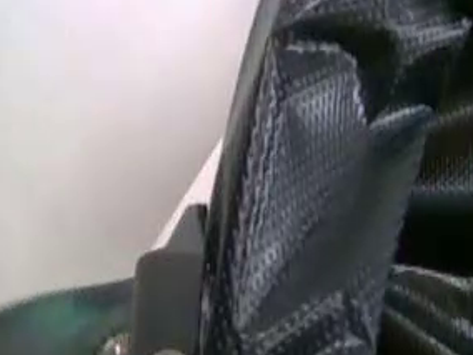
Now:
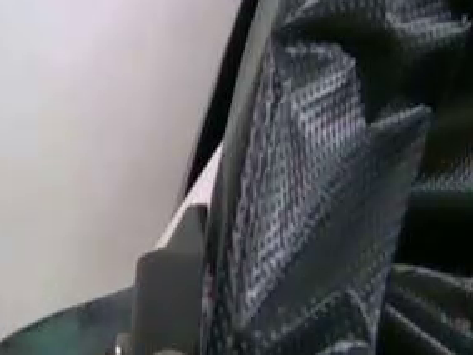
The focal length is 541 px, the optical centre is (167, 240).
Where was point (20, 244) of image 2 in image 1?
[54, 229]
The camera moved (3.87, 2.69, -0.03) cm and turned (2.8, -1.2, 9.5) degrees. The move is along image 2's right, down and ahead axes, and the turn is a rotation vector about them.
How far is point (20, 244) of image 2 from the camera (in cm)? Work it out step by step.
Match in image 1: (54, 229)
Lens distortion: small
With the camera's turn undone = (54, 229) rotated by (-2.8, 1.2, -9.5) degrees = (68, 273)
Disparity in x = 68 - 20 = 48 px
Pixels from centre = 68 - 167 = -99 px
Depth = (focal length * move right - pixels from centre * move ahead) / disparity = (541 * 3.87 - (-99) * (-0.03)) / 48 = (2093.67 - 2.97) / 48 = 2090.7 / 48 = 43.6 cm
